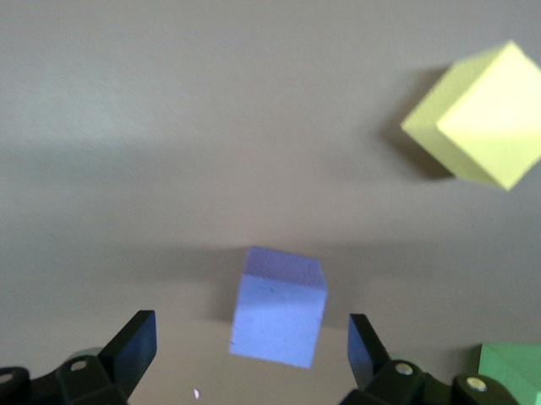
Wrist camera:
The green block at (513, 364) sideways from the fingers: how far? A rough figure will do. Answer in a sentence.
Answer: I need to move sideways to line up with the green block at (513, 364), and the move is 20 cm right.
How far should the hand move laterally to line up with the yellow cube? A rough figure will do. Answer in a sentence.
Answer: The lateral shift required before the jaws line up with the yellow cube is 13 cm right.
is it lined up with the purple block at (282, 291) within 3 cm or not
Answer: Yes
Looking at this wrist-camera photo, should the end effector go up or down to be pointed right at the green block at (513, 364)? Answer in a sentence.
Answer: For the jaws to point directly at the green block at (513, 364), the camera frame direction is down.
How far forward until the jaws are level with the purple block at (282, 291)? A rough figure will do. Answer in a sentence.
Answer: Along the gripper's pointing direction, the purple block at (282, 291) lies ahead of the fingertips by 6 cm.
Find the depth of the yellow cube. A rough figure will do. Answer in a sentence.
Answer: The distance from the camera to the yellow cube is 19 cm.
